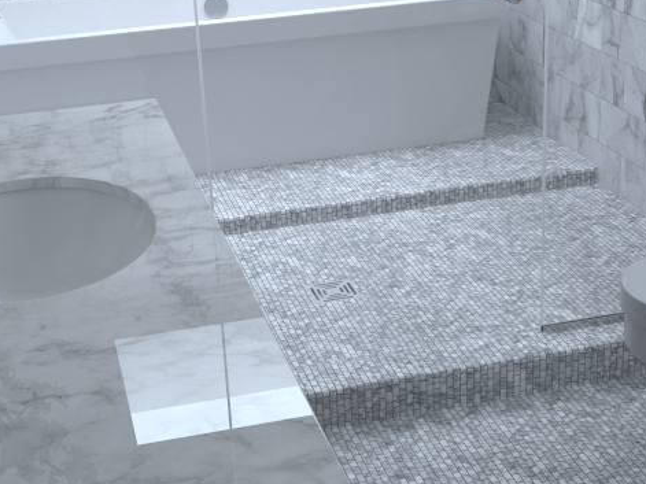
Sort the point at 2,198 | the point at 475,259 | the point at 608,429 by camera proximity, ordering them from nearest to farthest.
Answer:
the point at 2,198 → the point at 608,429 → the point at 475,259

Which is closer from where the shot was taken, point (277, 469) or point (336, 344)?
point (277, 469)

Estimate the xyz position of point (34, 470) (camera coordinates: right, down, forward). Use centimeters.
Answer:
(-30, 24, 126)

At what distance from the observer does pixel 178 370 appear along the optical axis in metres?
1.45

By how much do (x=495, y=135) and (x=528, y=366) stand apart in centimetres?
318

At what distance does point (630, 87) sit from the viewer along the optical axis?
5732mm

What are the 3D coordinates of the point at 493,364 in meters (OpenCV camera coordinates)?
(0.42, 0.30, 3.04)

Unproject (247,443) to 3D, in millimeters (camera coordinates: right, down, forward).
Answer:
(-80, 213, 1296)

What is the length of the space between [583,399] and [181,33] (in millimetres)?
3174

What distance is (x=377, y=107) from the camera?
19.1 feet

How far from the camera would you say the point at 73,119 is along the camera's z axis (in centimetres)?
246

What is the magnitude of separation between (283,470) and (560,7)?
5.13 meters

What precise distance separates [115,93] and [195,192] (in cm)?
376

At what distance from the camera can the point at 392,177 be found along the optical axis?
5.61 metres

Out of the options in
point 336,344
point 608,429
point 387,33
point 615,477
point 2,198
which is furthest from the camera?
point 387,33

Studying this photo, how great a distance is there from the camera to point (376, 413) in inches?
118

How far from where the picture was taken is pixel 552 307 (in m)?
5.09

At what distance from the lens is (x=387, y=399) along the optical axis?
299 cm

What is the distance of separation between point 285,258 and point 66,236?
3.05 metres

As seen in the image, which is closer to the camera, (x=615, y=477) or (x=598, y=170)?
(x=615, y=477)

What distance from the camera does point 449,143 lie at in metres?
5.97

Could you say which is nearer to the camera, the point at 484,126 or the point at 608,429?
the point at 608,429

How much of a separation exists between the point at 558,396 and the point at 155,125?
1.30 meters
